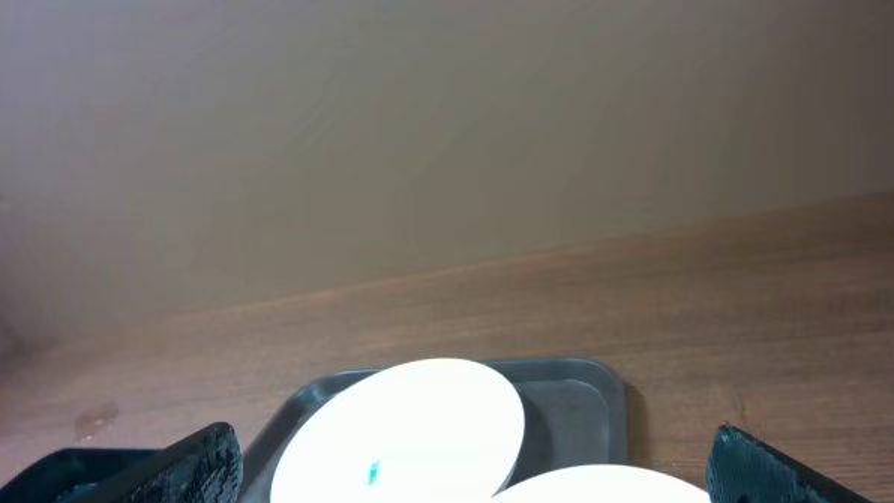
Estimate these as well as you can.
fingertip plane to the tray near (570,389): 233 millimetres.
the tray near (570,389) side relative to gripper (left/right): Right.
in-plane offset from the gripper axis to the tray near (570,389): Right by 73 millimetres and down by 171 millimetres.
